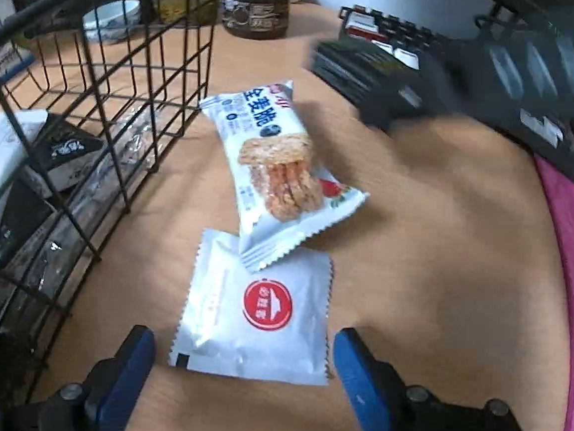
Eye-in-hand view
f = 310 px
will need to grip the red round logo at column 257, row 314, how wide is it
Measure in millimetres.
21

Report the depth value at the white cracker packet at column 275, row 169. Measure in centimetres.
12.7

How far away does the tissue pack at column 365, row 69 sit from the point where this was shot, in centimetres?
11.4

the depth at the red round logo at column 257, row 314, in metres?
0.125

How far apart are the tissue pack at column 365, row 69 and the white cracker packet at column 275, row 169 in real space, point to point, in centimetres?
6.5

